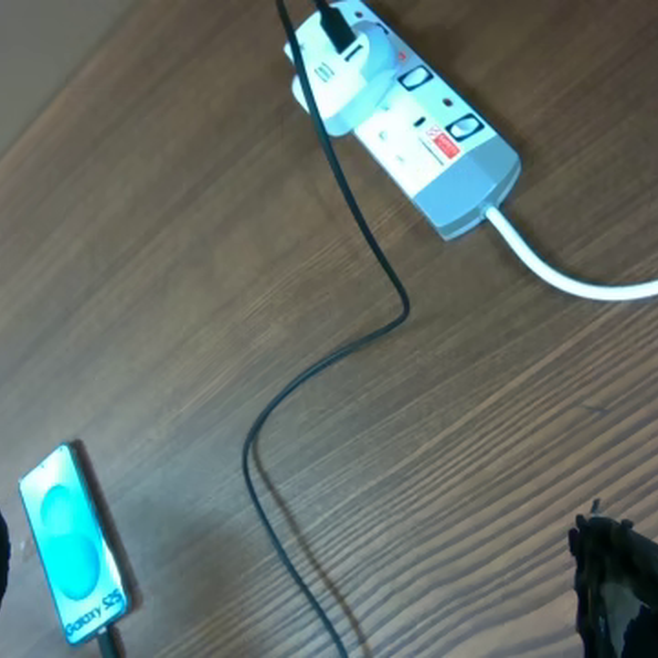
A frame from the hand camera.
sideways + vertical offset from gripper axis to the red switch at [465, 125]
Right 10.6 cm / up 3.2 cm

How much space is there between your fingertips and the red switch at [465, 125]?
34.1 cm

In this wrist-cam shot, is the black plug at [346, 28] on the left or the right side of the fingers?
Right

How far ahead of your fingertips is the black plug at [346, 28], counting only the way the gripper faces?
34.6 cm

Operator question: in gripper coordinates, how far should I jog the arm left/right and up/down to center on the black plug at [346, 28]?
Right 3.1 cm / up 8.8 cm

